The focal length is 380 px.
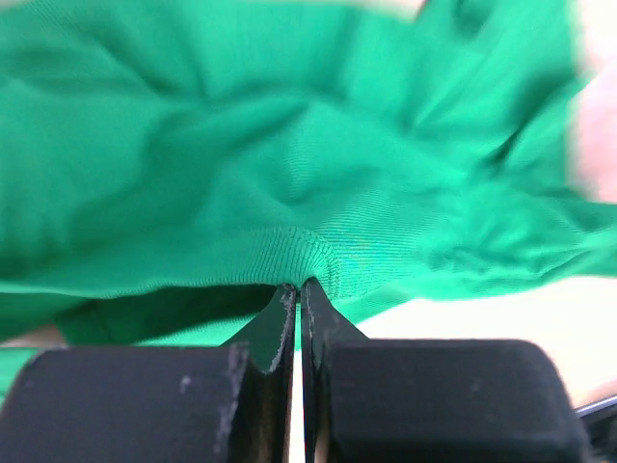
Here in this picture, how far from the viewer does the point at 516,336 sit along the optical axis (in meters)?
0.352

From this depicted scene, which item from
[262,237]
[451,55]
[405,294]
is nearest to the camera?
[262,237]

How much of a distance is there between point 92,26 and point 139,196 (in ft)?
0.260

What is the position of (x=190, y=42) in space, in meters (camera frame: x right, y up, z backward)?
(-0.058, 0.093, -0.183)

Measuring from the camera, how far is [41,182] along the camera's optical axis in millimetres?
179

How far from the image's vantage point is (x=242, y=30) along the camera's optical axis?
191 mm

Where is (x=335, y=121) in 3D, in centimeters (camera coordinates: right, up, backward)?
(1.4, 6.1, -20.6)

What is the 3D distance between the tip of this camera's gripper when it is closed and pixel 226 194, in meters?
0.064

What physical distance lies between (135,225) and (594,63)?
0.349 meters

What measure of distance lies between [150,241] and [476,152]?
0.708 feet

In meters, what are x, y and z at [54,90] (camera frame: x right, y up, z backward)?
(-0.115, 0.064, -0.168)

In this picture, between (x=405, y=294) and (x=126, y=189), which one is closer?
(x=126, y=189)

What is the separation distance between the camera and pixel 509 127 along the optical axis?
0.266 metres

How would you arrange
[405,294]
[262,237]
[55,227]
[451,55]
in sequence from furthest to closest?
[405,294], [451,55], [55,227], [262,237]

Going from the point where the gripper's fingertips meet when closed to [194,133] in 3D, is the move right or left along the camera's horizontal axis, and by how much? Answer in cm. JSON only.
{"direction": "left", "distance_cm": 5.4}

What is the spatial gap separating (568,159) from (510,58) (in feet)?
0.346

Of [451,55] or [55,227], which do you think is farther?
[451,55]

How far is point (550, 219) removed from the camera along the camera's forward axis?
0.283 meters

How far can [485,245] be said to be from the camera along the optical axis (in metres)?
0.282

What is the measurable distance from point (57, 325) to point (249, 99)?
0.514ft

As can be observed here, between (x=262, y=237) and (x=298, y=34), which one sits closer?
(x=262, y=237)

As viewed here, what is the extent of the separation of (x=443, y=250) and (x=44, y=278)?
230mm

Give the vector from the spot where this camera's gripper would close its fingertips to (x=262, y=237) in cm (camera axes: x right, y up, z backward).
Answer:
(-1.7, 1.6, -1.5)

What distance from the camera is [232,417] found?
0.031m

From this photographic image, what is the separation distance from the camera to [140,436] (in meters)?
0.029

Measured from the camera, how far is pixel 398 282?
24.4 cm

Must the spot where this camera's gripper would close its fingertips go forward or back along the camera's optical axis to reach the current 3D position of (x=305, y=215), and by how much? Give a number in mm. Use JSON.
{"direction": "forward", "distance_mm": 38}
